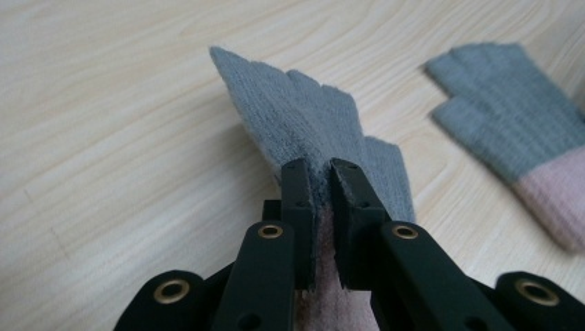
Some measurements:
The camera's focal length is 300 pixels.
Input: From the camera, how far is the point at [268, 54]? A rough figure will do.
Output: 21 centimeters.
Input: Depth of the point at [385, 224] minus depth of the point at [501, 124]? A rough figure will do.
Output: -13 centimeters.
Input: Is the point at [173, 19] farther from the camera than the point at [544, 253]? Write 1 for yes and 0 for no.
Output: 1
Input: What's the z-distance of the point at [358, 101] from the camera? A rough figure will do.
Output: 20 centimeters.
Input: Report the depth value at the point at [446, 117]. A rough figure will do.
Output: 20 centimeters.
